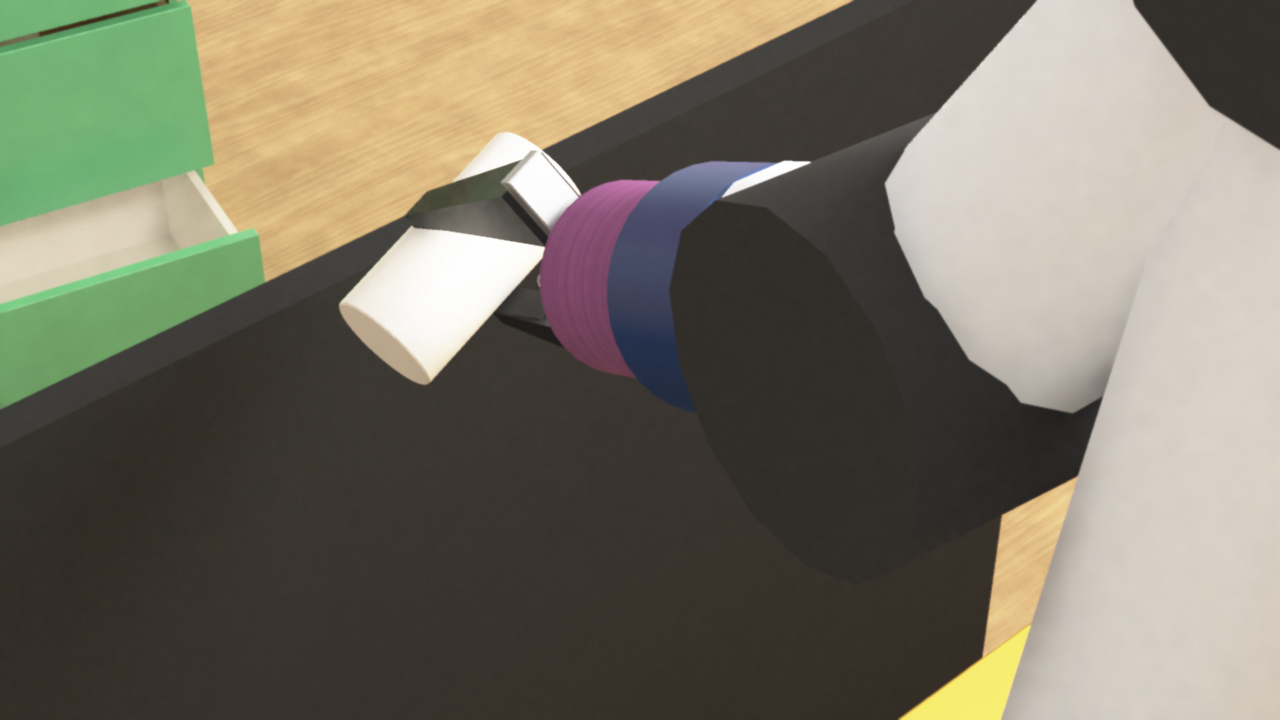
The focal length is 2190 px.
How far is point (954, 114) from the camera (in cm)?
45.3
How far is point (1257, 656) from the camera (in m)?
0.44
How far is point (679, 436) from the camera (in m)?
1.13
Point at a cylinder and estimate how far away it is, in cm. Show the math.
Pixel: (439, 284)
Edge pixels: (396, 243), (483, 321)
Size in pixels = √((483 - 396)² + (321 - 243)²) = 117 px
True size ≈ 4.0 cm
Depth = focal length × true size / size in pixels = 2190 × 4.0 / 117 = 74.9 cm
